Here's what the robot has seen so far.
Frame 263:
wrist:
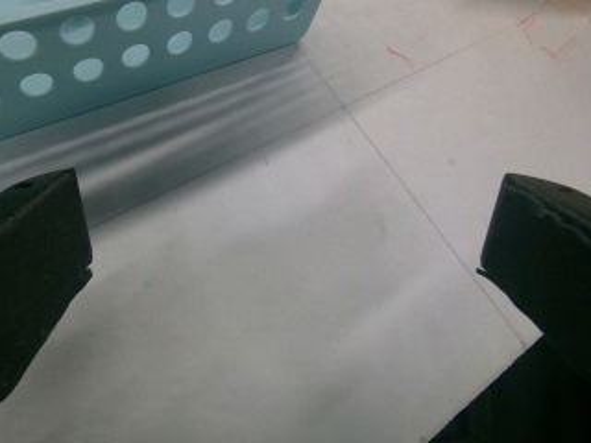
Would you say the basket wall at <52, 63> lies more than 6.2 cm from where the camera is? Yes.
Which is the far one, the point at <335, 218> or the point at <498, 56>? point at <498, 56>
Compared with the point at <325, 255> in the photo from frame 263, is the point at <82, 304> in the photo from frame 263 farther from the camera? No.
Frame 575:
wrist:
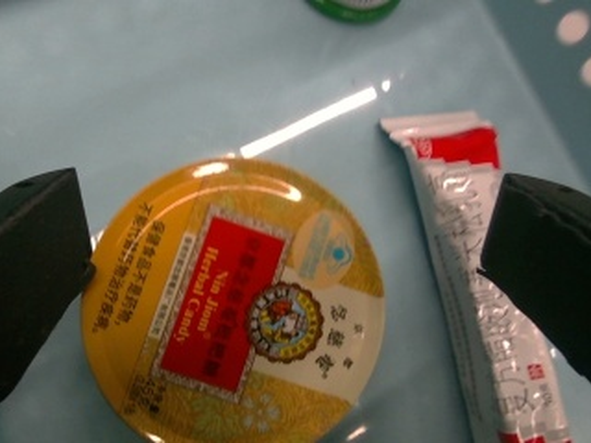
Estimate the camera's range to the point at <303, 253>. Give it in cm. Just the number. 9.6
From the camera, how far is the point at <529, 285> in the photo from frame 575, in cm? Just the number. 8.1
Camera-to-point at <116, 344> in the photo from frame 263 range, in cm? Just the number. 10.9
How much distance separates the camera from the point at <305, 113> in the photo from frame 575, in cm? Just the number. 12.7
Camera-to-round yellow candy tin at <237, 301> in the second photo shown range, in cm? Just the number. 9.1
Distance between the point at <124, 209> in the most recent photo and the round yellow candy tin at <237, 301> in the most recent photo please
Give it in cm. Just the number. 3.4
